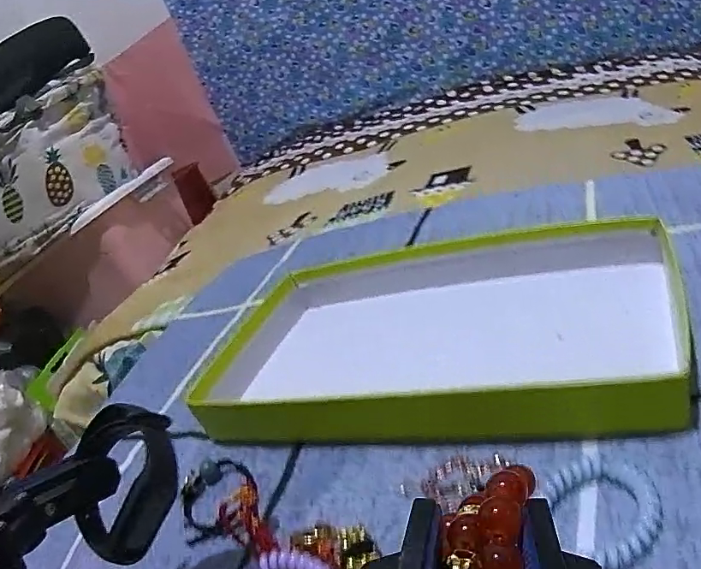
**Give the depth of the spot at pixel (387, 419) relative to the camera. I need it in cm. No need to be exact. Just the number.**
25

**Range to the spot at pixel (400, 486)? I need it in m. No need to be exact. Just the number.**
0.23

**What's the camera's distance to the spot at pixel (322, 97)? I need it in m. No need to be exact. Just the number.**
1.53

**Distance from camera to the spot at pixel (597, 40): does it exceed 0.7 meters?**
yep

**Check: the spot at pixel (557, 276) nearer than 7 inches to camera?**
nope

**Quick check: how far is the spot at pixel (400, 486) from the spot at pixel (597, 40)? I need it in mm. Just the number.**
1398

